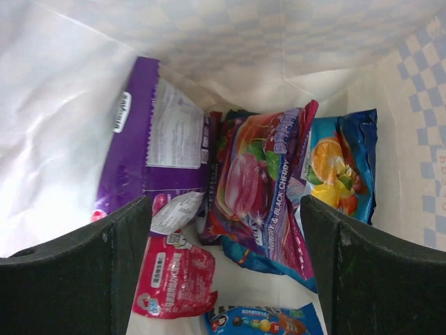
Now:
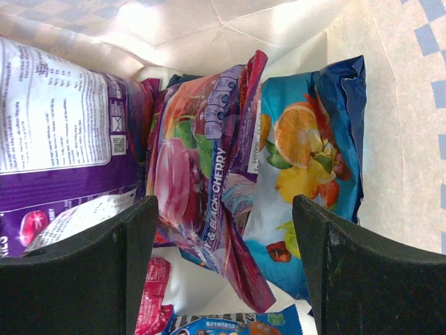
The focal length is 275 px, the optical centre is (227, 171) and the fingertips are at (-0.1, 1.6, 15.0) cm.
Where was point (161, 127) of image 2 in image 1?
[233, 146]
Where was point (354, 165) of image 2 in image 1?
[369, 183]
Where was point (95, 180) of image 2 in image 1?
[191, 179]
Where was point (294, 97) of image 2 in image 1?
[325, 133]
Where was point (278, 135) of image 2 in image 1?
[314, 159]
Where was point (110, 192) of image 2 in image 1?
[196, 190]
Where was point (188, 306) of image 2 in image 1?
[222, 298]
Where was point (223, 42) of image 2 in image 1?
[281, 92]
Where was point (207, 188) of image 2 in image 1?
[273, 187]
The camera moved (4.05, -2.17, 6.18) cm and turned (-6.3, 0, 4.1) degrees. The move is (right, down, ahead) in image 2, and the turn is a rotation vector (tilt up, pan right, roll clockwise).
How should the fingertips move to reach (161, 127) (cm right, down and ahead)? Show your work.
Match in image 1: (233, 146)
Lens distortion: small
Without the rotation = (233, 146) rotated by (6.3, 0, -4.1) degrees = (230, 115)
Disparity in x = 230 - 161 = 69 px
Pixels from centre = 230 - 227 = 3 px
Depth = (focal length * move right - pixels from centre * move ahead) / disparity = (275 * 4.05 - 3 * 6.18) / 69 = (1113.75 - 18.54) / 69 = 1095.21 / 69 = 15.9 cm
Right of the camera = (x - centre x) * depth / focal length = (161 - 227) * 15.9 / 275 = -3.8 cm
Down from the camera = (y - centre y) * depth / focal length = (127 - 171) * 15.9 / 275 = -2.5 cm
Offset = (right, down, depth) - fingertips = (-3.8, -2.5, 15.9) - (-0.1, 1.6, 15.0) = (-3.7, -4.1, 0.9) cm
Would closing now pinch that exact spot? no
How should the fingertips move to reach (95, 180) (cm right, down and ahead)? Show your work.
Match in image 1: (191, 179)
Lens distortion: small
Without the rotation = (191, 179) rotated by (6.3, 0, -4.1) degrees = (190, 151)
Disparity in x = 190 - 95 = 95 px
Pixels from centre = 190 - 227 = -37 px
Depth = (focal length * move right - pixels from centre * move ahead) / disparity = (275 * 4.05 - (-37) * 6.18) / 95 = (1113.75 - (-228.66)) / 95 = 1342.41 / 95 = 14.1 cm
Right of the camera = (x - centre x) * depth / focal length = (95 - 227) * 14.1 / 275 = -6.8 cm
Down from the camera = (y - centre y) * depth / focal length = (180 - 171) * 14.1 / 275 = 0.5 cm
Offset = (right, down, depth) - fingertips = (-6.8, 0.5, 14.1) - (-0.1, 1.6, 15.0) = (-6.7, -1.1, -0.9) cm
Would closing now pinch that exact spot? no
